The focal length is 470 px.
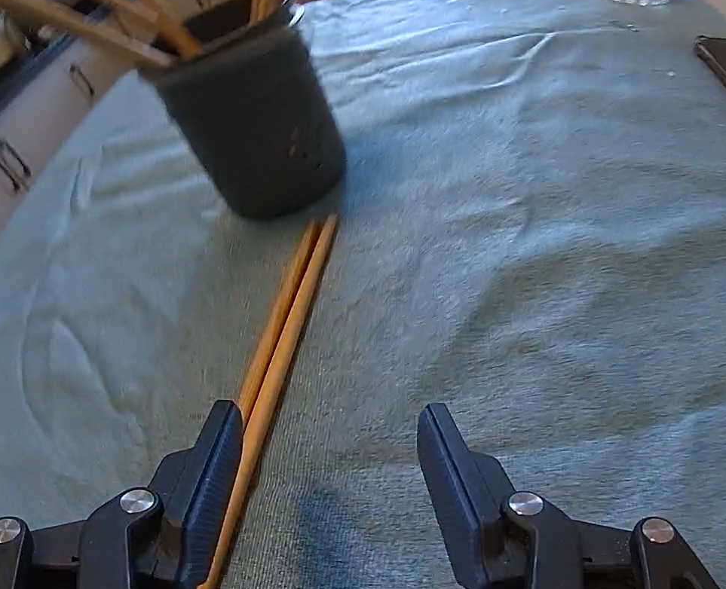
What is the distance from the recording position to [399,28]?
0.349 metres

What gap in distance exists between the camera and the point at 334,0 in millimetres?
448

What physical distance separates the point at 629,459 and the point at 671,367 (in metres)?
0.037

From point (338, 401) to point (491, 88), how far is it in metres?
0.208

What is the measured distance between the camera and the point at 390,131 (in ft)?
0.841

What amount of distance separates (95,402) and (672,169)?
12.01 inches

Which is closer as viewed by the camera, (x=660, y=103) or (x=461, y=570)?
(x=461, y=570)

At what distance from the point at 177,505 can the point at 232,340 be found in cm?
12.4

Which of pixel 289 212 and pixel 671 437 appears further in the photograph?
pixel 289 212

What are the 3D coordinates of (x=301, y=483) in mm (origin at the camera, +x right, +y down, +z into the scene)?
(-20, 65, 149)

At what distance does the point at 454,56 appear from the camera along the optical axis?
291mm

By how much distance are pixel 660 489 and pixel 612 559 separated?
66 millimetres

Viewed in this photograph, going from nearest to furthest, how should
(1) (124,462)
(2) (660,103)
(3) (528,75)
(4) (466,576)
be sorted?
(4) (466,576) → (1) (124,462) → (2) (660,103) → (3) (528,75)

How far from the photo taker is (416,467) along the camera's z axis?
14.2cm

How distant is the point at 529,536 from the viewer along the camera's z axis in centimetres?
7.0

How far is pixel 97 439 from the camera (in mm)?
183

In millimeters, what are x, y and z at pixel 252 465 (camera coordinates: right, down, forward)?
(-39, 62, 156)

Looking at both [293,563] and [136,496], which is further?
[293,563]

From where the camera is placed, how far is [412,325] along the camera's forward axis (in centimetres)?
17.6

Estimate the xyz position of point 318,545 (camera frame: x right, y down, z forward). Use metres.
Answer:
(-0.013, 0.081, 0.134)

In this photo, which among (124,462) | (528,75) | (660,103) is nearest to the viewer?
(124,462)

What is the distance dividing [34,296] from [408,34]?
1.165ft

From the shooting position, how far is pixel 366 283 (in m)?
0.194
